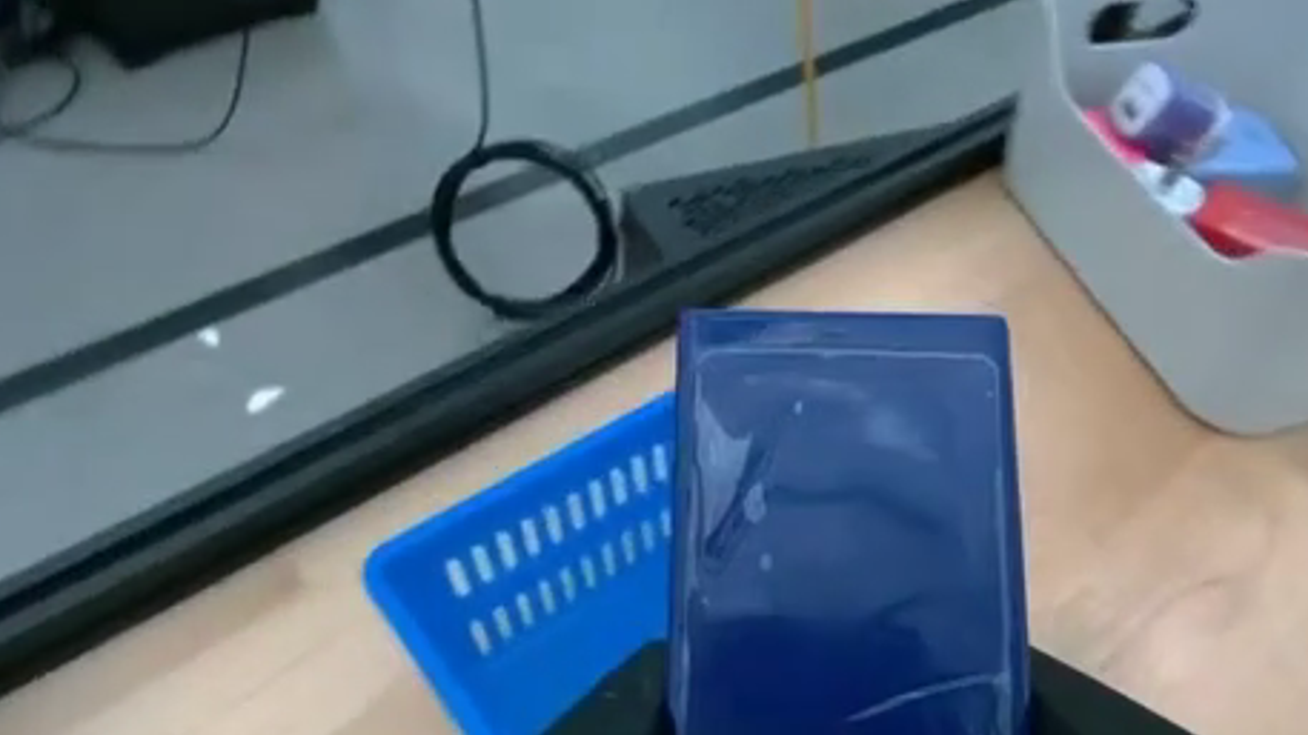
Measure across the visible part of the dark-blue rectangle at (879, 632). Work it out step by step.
Actual size ~ 3.4 cm
Opposite edges: (671, 632), (1023, 632)
Size in pixels = 1023 - 671 = 352 px
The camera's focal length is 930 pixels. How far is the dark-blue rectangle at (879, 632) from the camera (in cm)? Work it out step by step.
Depth = focal length * actual size / size in pixels = 930 * 3.4 / 352 = 9.0 cm
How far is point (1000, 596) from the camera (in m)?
0.089
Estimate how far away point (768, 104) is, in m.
1.989
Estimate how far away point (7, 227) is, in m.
1.641
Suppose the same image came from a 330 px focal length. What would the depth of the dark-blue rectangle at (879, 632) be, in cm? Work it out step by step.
Depth = focal length * actual size / size in pixels = 330 * 3.4 / 352 = 3.2 cm
